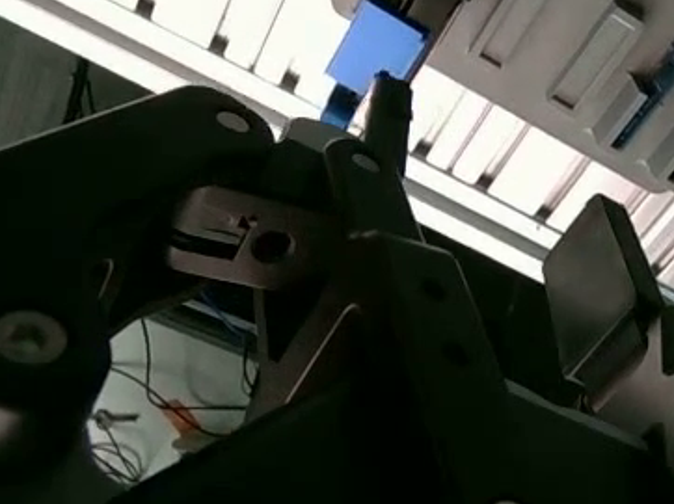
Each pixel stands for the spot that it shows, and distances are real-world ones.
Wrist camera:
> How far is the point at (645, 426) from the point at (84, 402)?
7.0 centimeters
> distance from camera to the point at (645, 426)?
9.6 centimeters
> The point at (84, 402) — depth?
6.9 centimeters
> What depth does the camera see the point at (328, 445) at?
7.4 centimeters
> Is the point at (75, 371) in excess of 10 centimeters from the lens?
no
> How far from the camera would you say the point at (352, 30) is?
21.2 centimeters
